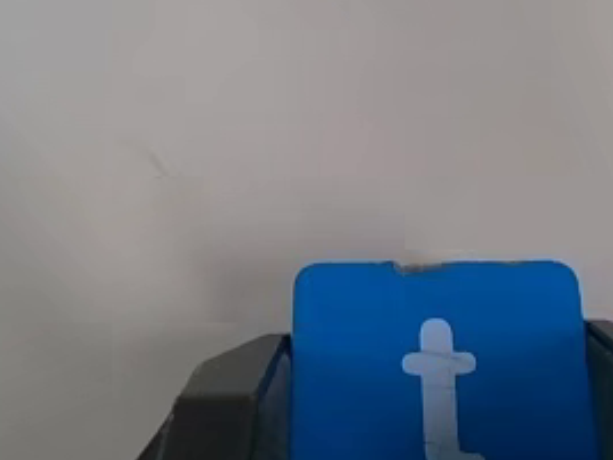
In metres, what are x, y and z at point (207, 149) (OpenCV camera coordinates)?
(-0.015, -0.012, 0.140)

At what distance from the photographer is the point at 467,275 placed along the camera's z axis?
0.322 feet

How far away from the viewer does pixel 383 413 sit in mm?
91

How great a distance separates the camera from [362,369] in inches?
3.69

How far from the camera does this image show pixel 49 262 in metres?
0.13

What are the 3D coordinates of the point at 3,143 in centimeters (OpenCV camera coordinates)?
(-4.6, -1.3, 14.2)

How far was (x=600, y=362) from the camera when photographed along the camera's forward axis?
0.285 ft

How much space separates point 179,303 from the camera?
127 mm

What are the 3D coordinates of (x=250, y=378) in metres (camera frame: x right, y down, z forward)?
(-0.005, 0.013, 0.081)

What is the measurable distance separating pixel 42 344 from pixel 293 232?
0.124 feet

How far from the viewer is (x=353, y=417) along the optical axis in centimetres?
9.1

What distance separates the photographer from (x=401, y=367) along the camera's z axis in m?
0.09

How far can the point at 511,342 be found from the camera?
94mm
